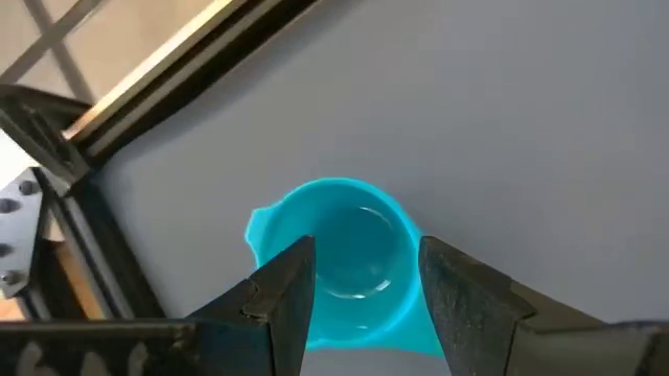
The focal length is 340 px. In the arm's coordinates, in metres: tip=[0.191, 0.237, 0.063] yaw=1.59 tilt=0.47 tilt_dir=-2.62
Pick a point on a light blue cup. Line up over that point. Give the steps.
Light blue cup: pixel (345, 260)
Where the gripper would land: (388, 235)
Gap right in the picture: about -0.022 m
Gap up in the picture: about -0.014 m
Picture right, in the arm's axes = (cos(yaw), sin(yaw)) = (cos(1.59), sin(1.59)) = (-0.019, 1.000)
Picture up, in the arm's axes = (-sin(yaw), cos(yaw)) = (-1.000, -0.019)
Move = gap right * picture right + gap up * picture up = -0.022 * (-0.019, 1.000) + (-0.014) * (-1.000, -0.019) = (0.014, -0.022) m
Goal = tip + move = (0.191, 0.237) + (0.014, -0.022) = (0.205, 0.215) m
Length of the move = sqrt(0.014^2 + (-0.022)^2) = 0.026 m
Lined up to begin with (within 0.02 m)? 0.026 >= 0.02, so no
